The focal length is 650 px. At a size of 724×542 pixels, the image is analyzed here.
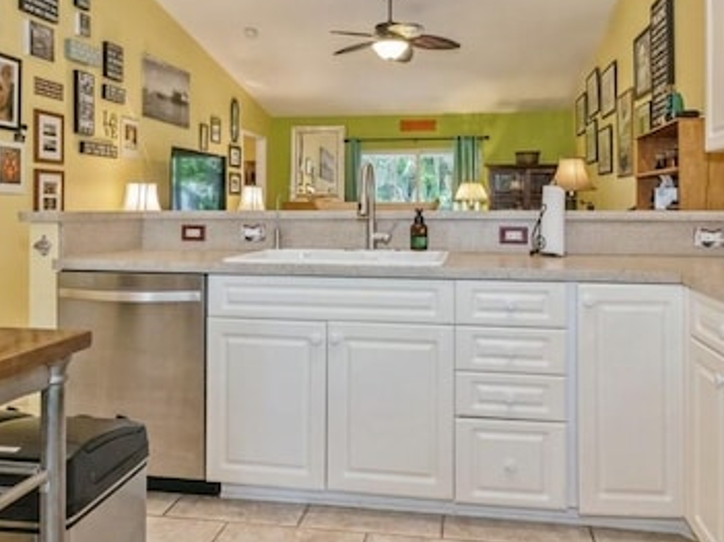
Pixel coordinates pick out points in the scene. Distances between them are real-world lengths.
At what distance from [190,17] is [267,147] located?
3216mm

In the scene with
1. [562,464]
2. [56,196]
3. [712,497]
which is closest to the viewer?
[712,497]

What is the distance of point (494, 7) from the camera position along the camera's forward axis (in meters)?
5.61

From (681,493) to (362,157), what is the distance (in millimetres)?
7716

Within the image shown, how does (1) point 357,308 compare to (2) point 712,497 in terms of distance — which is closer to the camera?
(2) point 712,497

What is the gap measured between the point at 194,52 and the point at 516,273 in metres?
5.42

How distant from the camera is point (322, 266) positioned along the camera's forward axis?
2.41m

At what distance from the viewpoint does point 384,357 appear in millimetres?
2401

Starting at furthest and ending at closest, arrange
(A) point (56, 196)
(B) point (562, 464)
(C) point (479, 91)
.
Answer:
(C) point (479, 91) → (A) point (56, 196) → (B) point (562, 464)

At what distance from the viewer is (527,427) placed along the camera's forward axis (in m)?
2.31

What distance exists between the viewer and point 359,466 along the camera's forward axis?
2465 mm

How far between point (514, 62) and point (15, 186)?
202 inches

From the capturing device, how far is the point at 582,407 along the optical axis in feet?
7.40

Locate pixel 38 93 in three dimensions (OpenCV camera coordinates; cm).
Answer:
(-216, -120, 435)

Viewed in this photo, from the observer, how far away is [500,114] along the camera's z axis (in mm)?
9014

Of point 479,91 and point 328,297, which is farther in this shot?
point 479,91

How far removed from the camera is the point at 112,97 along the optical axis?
5192 millimetres

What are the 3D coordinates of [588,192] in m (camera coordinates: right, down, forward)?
(2.39, -0.83, 6.64)

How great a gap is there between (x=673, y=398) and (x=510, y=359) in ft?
1.80

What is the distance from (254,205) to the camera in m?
7.93

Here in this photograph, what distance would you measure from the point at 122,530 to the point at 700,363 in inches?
65.5

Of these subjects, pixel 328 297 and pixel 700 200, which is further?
pixel 700 200

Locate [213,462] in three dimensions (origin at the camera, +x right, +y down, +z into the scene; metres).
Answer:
(-0.56, 0.73, 2.60)
